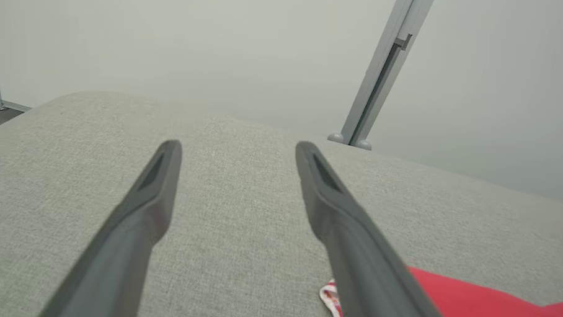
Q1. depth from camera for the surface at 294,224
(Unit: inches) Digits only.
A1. 11.1

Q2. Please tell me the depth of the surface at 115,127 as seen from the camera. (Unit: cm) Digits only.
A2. 34.8

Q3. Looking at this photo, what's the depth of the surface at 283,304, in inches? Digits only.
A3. 8.6

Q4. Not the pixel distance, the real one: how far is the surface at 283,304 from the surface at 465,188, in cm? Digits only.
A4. 34.5

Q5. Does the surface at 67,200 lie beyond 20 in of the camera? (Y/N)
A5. N

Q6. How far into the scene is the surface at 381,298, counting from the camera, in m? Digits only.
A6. 0.063

